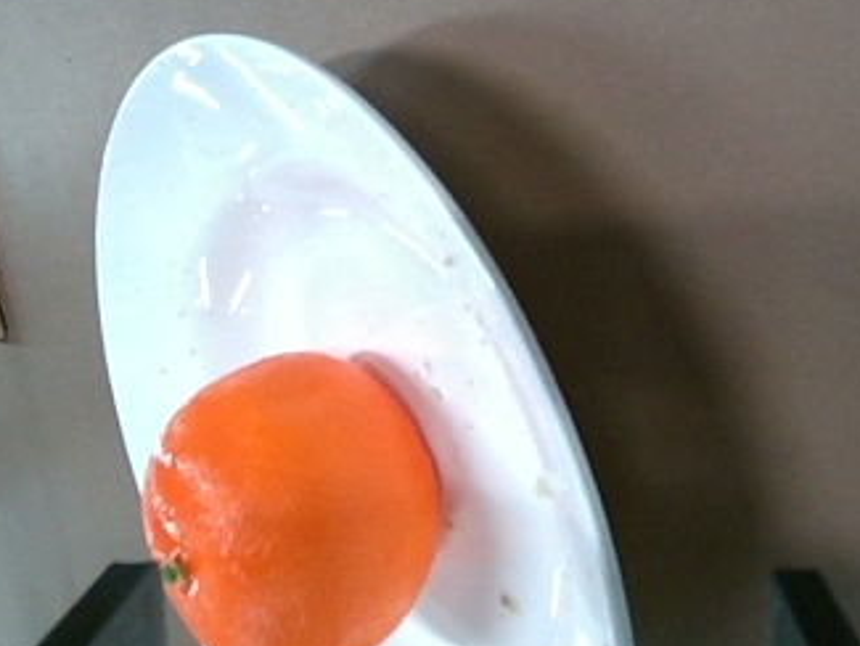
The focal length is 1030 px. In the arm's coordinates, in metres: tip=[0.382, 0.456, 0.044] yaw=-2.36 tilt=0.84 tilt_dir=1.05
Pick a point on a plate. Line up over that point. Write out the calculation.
Plate: pixel (268, 221)
Going straight down, the gripper lands at: (566, 538)
Gap right in the image ≈ -0.125 m
Gap up in the image ≈ 0.025 m
Image right, in the arm's axes = (cos(yaw), sin(yaw)) = (cos(-2.36), sin(-2.36)) = (-0.710, -0.704)
Image up, in the arm's axes = (-sin(yaw), cos(yaw)) = (0.704, -0.710)
Move = gap right * image right + gap up * image up = -0.125 * (-0.710, -0.704) + 0.025 * (0.704, -0.710) = (0.106, 0.070) m
New position = tip + move = (0.382, 0.456) + (0.106, 0.070) = (0.488, 0.526) m
Length of the move = sqrt(0.106^2 + 0.070^2) = 0.127 m
Already lined up (within 0.02 m)? 0.127 >= 0.02, so no
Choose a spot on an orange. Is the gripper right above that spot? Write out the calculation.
Orange: pixel (292, 504)
Going straight down, the gripper lands at: (566, 538)
Gap right in the image ≈ -0.064 m
Gap up in the image ≈ -0.016 m, ignoring height (the point only appears above the landing spot because of the viewpoint)
Image right, in the arm's axes = (cos(yaw), sin(yaw)) = (cos(-2.36), sin(-2.36)) = (-0.710, -0.704)
Image up, in the arm's axes = (-sin(yaw), cos(yaw)) = (0.704, -0.710)
Move = gap right * image right + gap up * image up = -0.064 * (-0.710, -0.704) + (-0.016) * (0.704, -0.710) = (0.034, 0.056) m
New position = tip + move = (0.382, 0.456) + (0.034, 0.056) = (0.416, 0.512) m
Length of the move = sqrt(0.034^2 + 0.056^2) = 0.066 m
Lined up (within 0.02 m)? 0.066 >= 0.02, so no
